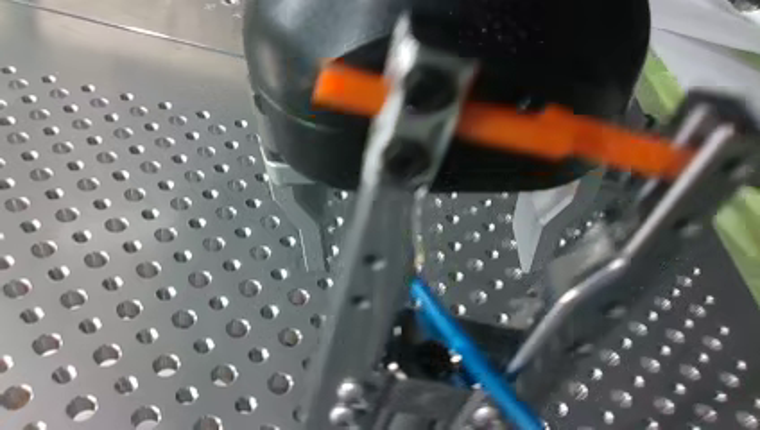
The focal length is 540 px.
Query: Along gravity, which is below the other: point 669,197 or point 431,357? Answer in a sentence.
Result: The one that's lower is point 431,357.
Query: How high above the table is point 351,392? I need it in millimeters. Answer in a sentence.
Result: Measured up from the table, point 351,392 is at 117 mm.
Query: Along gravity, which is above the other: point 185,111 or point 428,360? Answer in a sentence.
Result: Of point 185,111 and point 428,360, point 428,360 is higher.
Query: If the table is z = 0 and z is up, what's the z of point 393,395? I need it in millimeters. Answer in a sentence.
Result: Point 393,395 is 116 mm above the table.
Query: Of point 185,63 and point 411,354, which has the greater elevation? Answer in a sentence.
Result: Of point 185,63 and point 411,354, point 411,354 is higher.
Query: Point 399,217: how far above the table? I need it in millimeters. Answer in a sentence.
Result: Measured up from the table, point 399,217 is at 150 mm.
